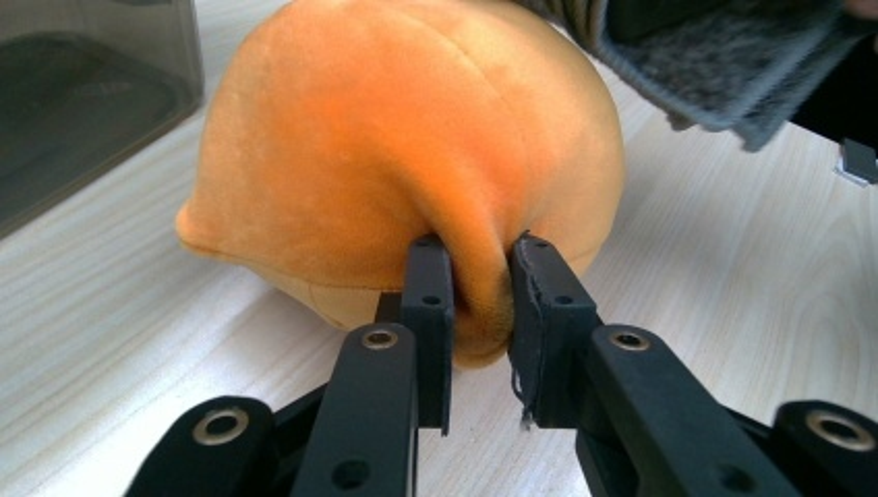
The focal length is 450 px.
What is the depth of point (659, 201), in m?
0.253
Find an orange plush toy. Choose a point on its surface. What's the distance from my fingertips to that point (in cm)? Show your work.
Where the fingertips would meet: at (479, 274), depth ≈ 11.2 cm
Orange plush toy: at (435, 156), depth ≈ 9.2 cm
Forward = object depth - fingertip depth = 9.2 - 11.2 = -2.0 cm
Right of the fingertips ≈ -1.1 cm
Down from the fingertips ≈ -2.5 cm
Total distance = sqrt(forward^2 + right^2 + down^2) = sqrt((-2.0)^2 + (-1.1)^2 + (-2.5)^2) = 3.4 cm
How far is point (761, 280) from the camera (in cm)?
22.5
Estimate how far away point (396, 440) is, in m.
0.052
